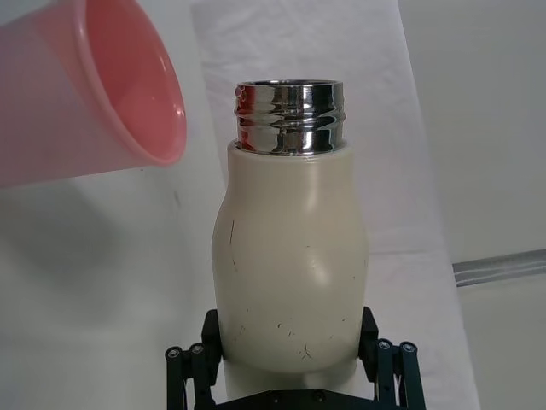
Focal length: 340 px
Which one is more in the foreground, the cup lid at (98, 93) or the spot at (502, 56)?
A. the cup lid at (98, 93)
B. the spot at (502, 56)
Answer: A. the cup lid at (98, 93)
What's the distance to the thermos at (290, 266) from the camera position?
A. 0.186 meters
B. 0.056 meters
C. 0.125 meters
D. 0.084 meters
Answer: C. 0.125 meters
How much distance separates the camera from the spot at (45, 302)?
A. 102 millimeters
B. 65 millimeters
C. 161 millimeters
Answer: C. 161 millimeters
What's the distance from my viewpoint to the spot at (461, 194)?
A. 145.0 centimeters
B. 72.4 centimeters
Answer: B. 72.4 centimeters
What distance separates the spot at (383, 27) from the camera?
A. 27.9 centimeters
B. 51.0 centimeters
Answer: B. 51.0 centimeters
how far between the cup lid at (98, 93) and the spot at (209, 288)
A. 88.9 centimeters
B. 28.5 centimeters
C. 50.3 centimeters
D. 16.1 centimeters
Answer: B. 28.5 centimeters
